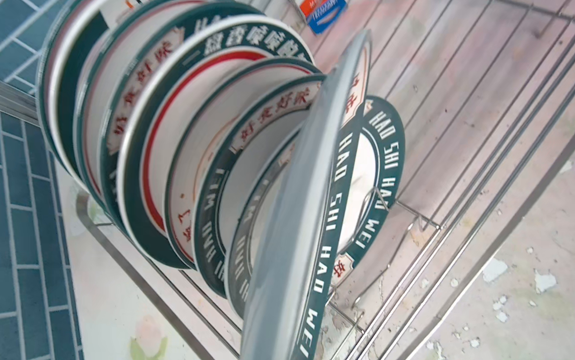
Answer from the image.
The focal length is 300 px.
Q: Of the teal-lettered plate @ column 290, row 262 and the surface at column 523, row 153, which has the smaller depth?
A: The teal-lettered plate @ column 290, row 262
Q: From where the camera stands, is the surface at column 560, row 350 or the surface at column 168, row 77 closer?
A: The surface at column 168, row 77
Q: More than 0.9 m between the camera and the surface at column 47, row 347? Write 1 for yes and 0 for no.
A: 0
